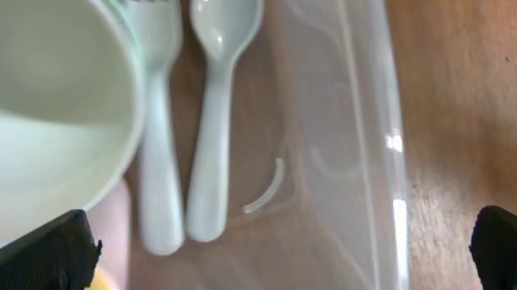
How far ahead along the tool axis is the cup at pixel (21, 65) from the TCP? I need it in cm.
8.9 centimeters
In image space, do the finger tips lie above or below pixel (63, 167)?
below
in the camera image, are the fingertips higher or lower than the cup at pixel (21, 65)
lower
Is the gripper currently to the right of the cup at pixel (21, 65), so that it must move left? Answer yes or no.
yes
